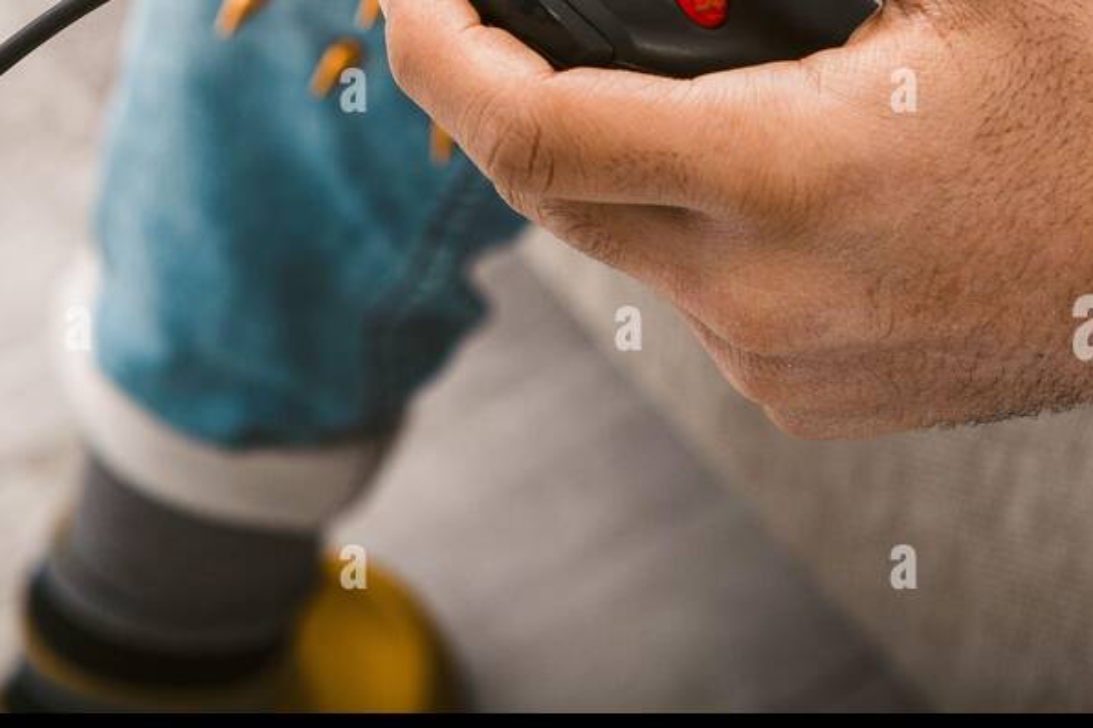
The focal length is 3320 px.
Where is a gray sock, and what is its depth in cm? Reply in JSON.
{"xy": [176, 574], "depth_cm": 85.0}
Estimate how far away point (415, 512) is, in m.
1.003
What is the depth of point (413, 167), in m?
0.769
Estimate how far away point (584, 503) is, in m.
1.012
